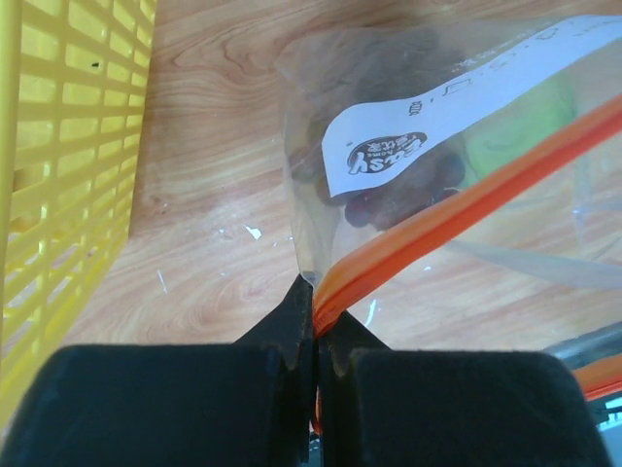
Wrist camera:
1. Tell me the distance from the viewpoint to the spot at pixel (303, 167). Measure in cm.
31.9cm
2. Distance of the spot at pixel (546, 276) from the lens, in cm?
37.7cm
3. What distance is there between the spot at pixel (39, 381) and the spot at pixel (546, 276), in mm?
429mm
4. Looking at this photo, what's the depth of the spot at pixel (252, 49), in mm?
291mm
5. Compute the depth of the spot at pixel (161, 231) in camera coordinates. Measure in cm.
32.3cm
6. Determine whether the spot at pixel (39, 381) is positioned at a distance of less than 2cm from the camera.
No
